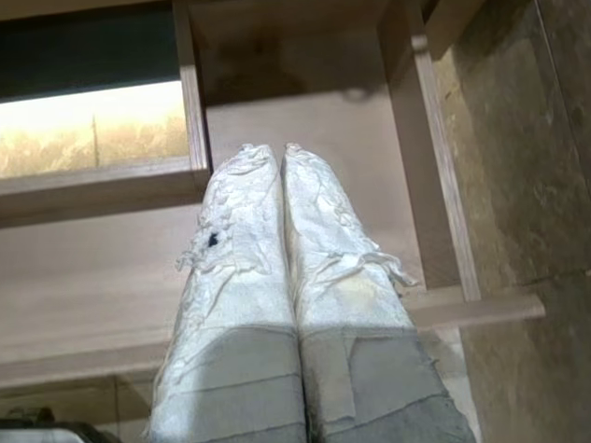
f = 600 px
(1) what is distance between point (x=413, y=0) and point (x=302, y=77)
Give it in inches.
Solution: The Euclidean distance from point (x=413, y=0) to point (x=302, y=77) measures 6.9 in.
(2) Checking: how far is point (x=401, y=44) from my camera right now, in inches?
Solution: The range from the camera to point (x=401, y=44) is 29.3 in.
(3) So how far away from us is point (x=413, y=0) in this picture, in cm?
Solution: The z-distance from the camera to point (x=413, y=0) is 71.5 cm.
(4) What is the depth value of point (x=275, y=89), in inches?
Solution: From the lens, point (x=275, y=89) is about 31.9 in away.
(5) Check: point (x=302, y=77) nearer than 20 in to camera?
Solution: No
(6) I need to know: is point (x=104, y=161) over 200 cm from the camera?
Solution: No
